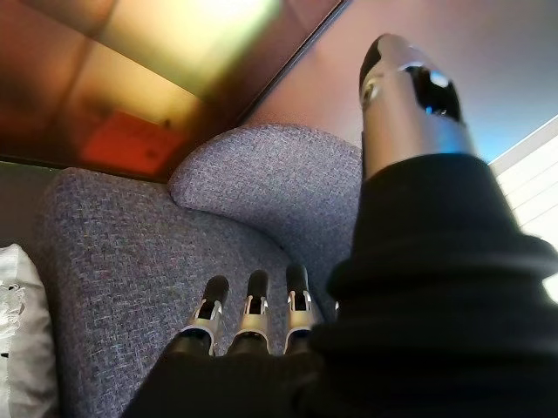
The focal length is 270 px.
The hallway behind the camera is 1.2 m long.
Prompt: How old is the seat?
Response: Can't tell from the photo.

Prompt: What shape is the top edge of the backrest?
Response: The top edge of the backrest is curved.

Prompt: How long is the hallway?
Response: 1.2 m

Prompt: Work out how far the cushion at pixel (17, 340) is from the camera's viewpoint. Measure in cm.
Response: 28 centimeters

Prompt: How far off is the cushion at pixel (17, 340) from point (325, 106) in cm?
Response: 100 centimeters

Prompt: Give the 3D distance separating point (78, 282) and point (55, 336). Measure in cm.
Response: 7 centimeters

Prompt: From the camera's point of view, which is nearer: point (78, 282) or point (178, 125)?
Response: point (78, 282)

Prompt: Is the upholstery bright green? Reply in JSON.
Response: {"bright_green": false, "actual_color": "bluish grey"}

